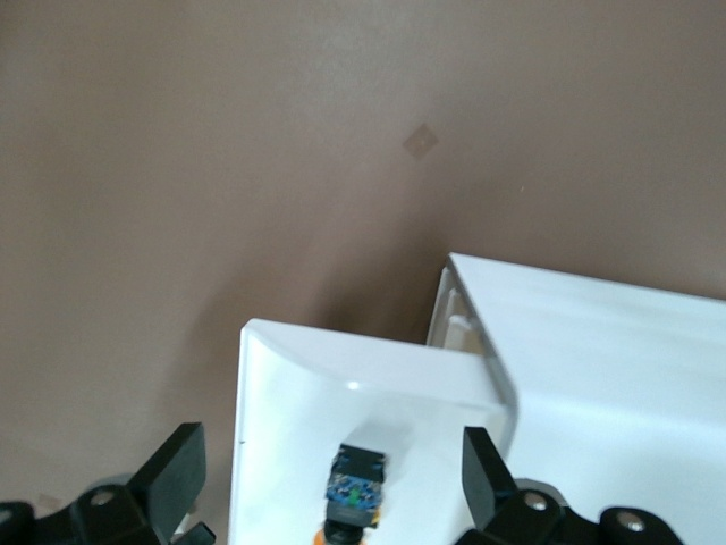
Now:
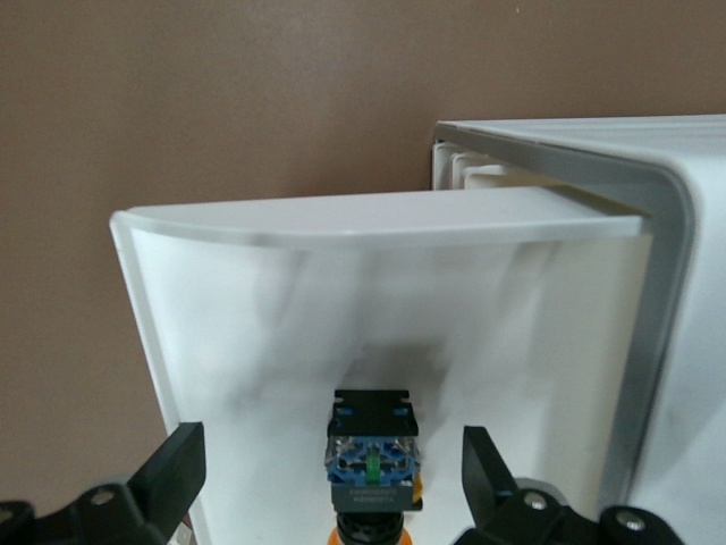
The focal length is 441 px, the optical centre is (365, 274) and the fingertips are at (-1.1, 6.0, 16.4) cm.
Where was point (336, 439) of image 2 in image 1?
[336, 475]
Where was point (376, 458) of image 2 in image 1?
[356, 491]
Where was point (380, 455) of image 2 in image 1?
[359, 490]
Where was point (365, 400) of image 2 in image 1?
[357, 454]
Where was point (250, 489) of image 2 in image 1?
[271, 493]
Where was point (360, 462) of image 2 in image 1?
[347, 491]
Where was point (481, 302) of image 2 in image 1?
[436, 417]
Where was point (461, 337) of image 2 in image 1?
[421, 430]
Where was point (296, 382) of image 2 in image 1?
[317, 434]
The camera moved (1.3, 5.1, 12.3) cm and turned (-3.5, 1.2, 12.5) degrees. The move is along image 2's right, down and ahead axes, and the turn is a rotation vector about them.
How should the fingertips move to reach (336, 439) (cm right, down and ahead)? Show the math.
Same point in image 1: (336, 475)
Lens distortion: small
Without the rotation = (336, 475) rotated by (3.5, -1.2, -12.5) degrees = (368, 446)
Shift in x = 368 - 336 = 32 px
Pixels from centre = 368 - 365 = 3 px
Depth = (focal length * move right - pixels from centre * move ahead) / shift = (441 * 1.3 - 3 * 12.3) / 32 = (573.3 - 36.9) / 32 = 536.4 / 32 = 16.8 cm
Right of the camera = (x - centre x) * depth / focal length = (336 - 365) * 16.8 / 441 = -1.1 cm
Down from the camera = (y - centre y) * depth / focal length = (439 - 274) * 16.8 / 441 = 6.3 cm
Offset = (right, down, depth) - fingertips = (-1.1, 6.3, 16.8) - (-1.1, 6.0, 16.4) = (0.0, 0.3, 0.4) cm
Between the fingers? yes
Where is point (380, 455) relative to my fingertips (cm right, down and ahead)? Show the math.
Same point in image 1: (359, 490)
Lens distortion: small
Without the rotation = (359, 490) rotated by (3.5, -1.2, -12.5) degrees = (393, 455)
Shift in x = 393 - 380 = 13 px
Pixels from centre = 393 - 365 = 28 px
Depth = (focal length * move right - pixels from centre * move ahead) / shift = (441 * 1.3 - 28 * 12.3) / 13 = (573.3 - 344.4) / 13 = 228.9 / 13 = 17.6 cm
Right of the camera = (x - centre x) * depth / focal length = (380 - 365) * 17.6 / 441 = 0.6 cm
Down from the camera = (y - centre y) * depth / focal length = (455 - 274) * 17.6 / 441 = 7.2 cm
Offset = (right, down, depth) - fingertips = (0.6, 7.2, 17.6) - (-1.1, 6.0, 16.4) = (1.7, 1.2, 1.2) cm
Between the fingers? maybe
